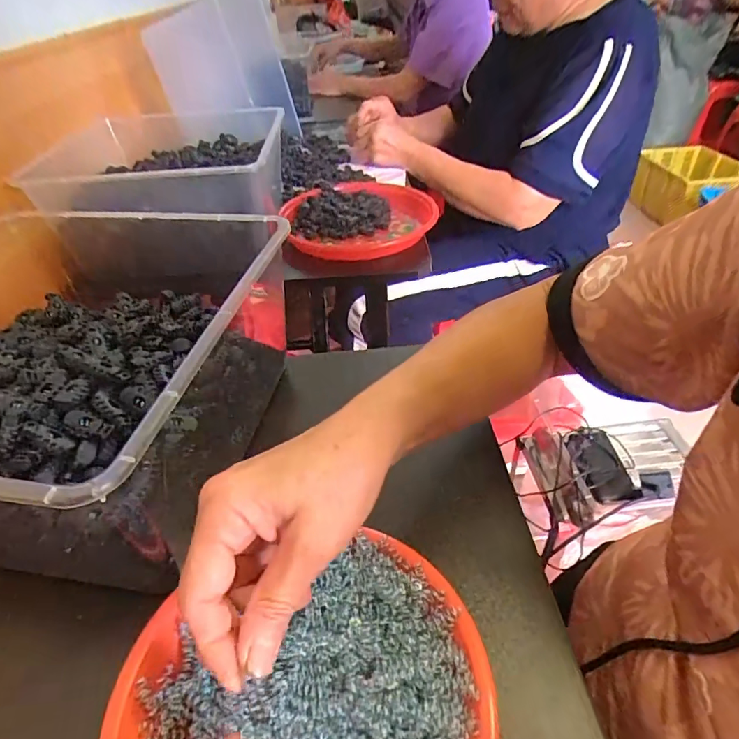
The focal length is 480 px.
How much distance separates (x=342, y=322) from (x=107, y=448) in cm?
79.0

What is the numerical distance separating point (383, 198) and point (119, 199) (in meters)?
0.40

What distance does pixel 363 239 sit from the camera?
2.349 ft

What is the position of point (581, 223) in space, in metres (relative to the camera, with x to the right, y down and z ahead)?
(0.403, -0.277, 0.916)

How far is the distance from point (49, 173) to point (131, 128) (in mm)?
194

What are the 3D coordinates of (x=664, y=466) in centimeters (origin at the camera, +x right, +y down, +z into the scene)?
(56.2, 18.4, 91.7)

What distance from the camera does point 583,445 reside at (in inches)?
35.27

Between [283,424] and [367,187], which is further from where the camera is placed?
[367,187]

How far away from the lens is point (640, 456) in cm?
94.3

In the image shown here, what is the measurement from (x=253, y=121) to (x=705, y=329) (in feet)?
2.67

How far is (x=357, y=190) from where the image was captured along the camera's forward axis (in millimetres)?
805

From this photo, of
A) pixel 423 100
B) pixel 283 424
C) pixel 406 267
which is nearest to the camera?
pixel 283 424

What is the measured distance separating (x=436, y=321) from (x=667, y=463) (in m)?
0.52

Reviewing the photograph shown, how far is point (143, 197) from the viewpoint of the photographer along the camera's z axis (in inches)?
22.75

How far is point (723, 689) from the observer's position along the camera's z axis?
25.1cm

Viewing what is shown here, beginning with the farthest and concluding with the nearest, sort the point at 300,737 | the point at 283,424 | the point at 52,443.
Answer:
the point at 283,424, the point at 52,443, the point at 300,737

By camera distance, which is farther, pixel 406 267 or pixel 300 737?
pixel 406 267

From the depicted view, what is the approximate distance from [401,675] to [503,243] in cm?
82.4

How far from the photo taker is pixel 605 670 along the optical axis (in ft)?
1.09

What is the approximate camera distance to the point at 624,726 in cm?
31.3

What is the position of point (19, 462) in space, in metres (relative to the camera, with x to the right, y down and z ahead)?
(-0.196, 0.052, 0.269)

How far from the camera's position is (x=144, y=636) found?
273mm
